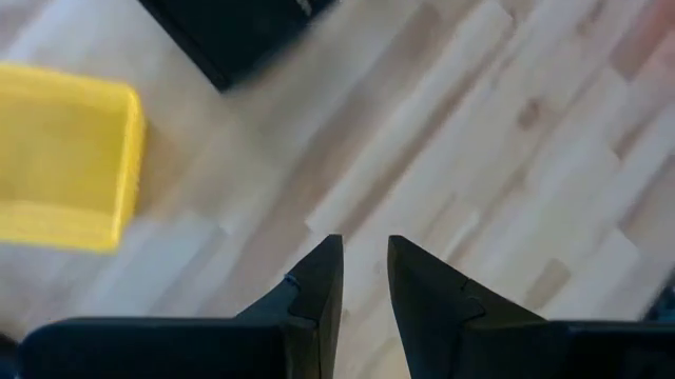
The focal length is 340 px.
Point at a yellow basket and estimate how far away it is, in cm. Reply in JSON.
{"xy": [71, 116], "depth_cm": 27.0}
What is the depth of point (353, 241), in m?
0.320
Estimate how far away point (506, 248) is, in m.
0.345
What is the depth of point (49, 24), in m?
0.265
